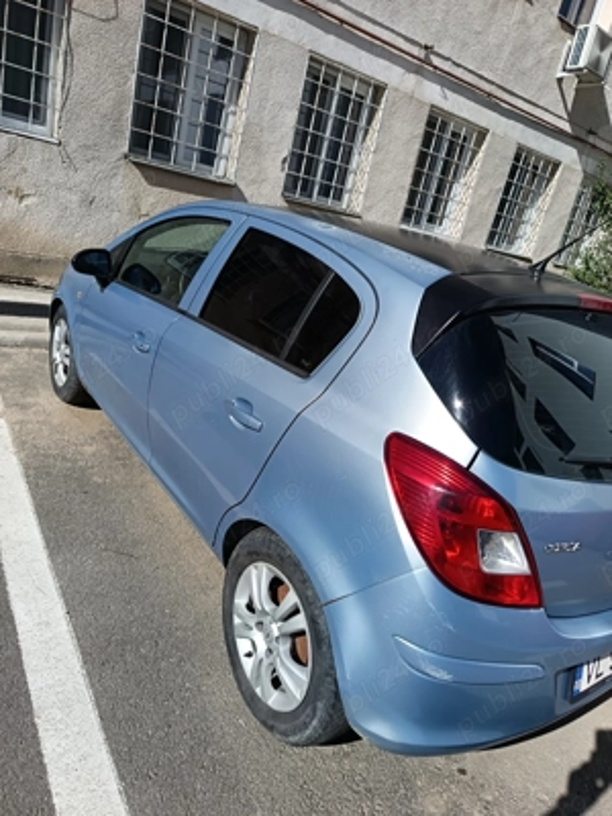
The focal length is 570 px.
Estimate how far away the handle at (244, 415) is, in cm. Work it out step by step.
Endpoints: (236, 398), (256, 432)
Physical size: about 11.9 cm
Size in pixels = sqrt((256 - 236)^2 + (432 - 398)^2) = 39 px
Distance from the camera = focal length * physical size / size in pixels = 570 * 11.9 / 39 = 173.9 cm
